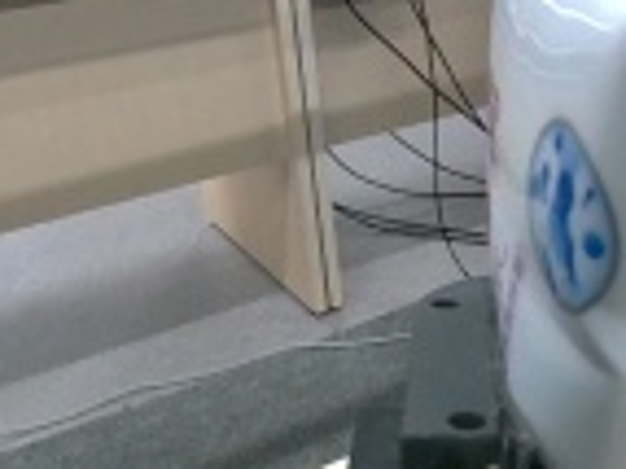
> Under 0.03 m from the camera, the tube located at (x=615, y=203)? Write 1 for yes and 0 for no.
0
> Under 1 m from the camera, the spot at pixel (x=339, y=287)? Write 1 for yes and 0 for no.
0
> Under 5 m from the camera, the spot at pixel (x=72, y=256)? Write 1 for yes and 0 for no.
1
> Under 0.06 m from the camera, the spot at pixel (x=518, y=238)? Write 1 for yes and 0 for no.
0
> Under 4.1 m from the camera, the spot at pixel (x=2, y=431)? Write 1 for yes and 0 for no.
1
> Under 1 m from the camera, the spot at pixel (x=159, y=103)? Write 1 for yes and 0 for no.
0
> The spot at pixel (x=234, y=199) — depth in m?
2.22 m
